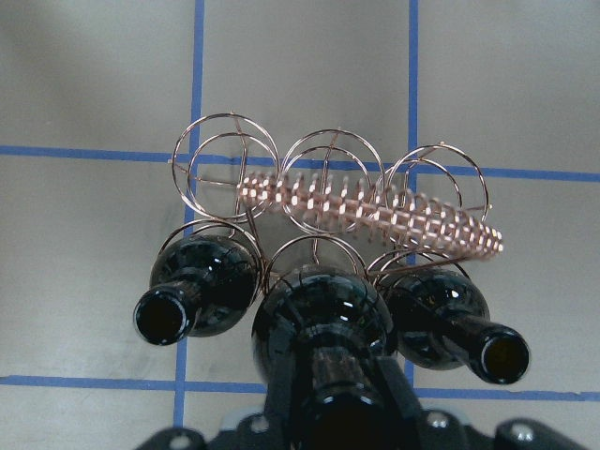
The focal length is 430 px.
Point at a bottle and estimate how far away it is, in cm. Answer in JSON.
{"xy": [204, 276], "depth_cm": 26.3}
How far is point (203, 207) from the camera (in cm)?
45.8
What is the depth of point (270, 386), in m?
0.136
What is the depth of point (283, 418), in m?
0.118
